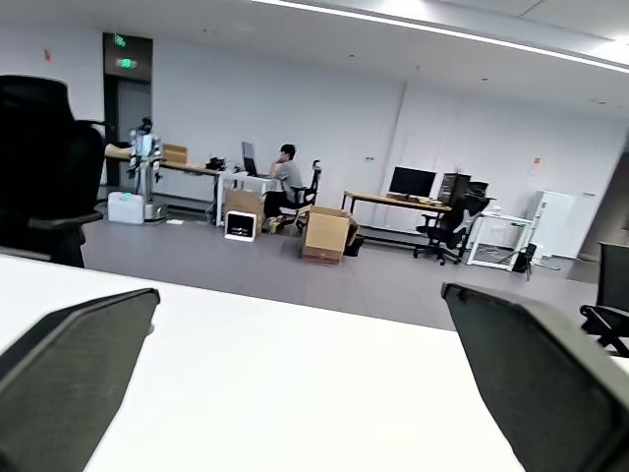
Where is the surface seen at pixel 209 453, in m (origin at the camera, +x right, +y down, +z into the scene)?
(-0.079, 0.152, 0.234)

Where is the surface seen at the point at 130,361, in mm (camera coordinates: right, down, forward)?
(-52, 29, 85)

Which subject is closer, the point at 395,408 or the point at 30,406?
the point at 30,406

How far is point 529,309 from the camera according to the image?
0.217 ft

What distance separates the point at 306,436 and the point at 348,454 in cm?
3.8

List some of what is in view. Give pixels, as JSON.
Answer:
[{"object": "ceiling light strip", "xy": [443, 29]}]

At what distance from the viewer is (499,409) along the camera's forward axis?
2.81 inches

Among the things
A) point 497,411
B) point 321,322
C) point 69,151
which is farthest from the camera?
point 69,151

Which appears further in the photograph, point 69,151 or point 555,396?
point 69,151

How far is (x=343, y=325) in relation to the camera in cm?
44.0

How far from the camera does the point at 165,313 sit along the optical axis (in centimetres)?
40.5

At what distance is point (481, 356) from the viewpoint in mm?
80

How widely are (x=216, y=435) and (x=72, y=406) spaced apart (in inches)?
8.94

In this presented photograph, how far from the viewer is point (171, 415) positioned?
0.848 feet

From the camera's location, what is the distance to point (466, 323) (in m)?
0.087

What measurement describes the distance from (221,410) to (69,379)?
244 millimetres

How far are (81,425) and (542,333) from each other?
9.6 centimetres

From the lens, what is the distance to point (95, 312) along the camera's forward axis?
70mm
